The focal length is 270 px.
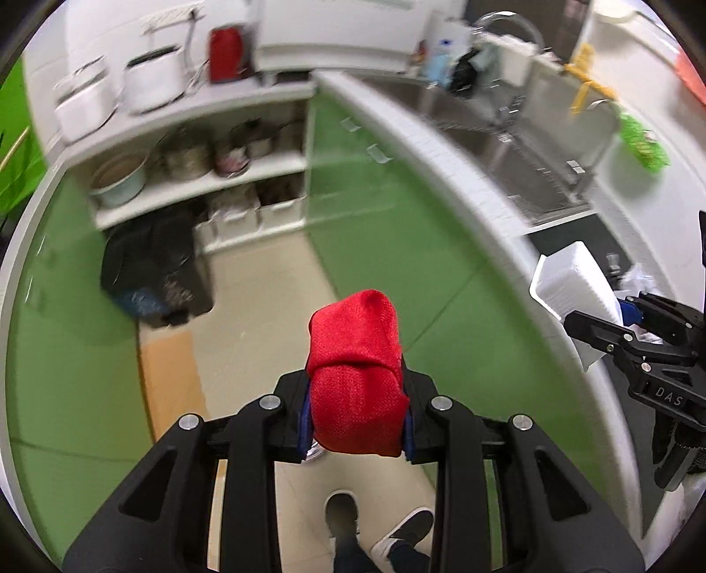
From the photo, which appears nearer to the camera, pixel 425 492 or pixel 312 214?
pixel 425 492

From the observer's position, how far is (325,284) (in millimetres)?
1181

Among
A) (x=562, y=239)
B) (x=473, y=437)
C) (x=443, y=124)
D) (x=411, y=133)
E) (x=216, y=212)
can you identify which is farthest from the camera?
(x=216, y=212)

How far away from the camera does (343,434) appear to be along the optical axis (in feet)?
0.250

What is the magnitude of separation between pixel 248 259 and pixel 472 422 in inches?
49.06

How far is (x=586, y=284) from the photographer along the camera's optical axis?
114mm

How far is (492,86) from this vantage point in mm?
608

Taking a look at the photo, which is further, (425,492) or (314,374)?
(425,492)

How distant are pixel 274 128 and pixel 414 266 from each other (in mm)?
918

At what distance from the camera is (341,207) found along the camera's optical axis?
82.1cm

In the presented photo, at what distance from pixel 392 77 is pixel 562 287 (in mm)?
959

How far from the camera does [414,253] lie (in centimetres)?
53.8

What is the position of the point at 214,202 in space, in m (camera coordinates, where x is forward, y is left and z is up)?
(1.062, 0.610, 0.369)

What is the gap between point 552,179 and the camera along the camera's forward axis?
51.5 cm

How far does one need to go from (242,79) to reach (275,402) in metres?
1.061

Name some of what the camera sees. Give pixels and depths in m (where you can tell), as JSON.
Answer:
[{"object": "white box", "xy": [574, 287], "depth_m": 0.120}, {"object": "cardboard sheet", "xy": [170, 384], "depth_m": 0.824}, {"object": "black bin", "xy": [155, 269], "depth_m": 0.721}, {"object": "red mesh bag", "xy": [355, 375]}]

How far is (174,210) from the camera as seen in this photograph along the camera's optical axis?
2.856 feet

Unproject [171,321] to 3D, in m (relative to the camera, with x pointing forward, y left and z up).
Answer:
(0.949, 0.750, -0.148)
